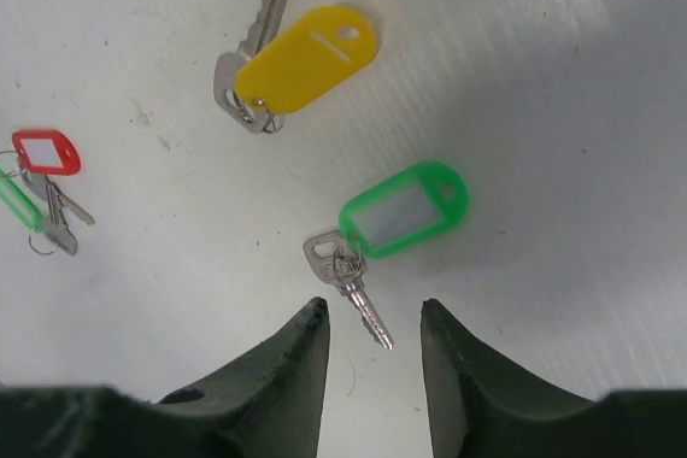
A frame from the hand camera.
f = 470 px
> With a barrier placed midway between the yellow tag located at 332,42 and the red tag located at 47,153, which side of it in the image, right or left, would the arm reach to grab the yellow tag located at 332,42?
Right
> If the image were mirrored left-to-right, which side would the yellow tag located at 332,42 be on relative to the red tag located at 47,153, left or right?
Left
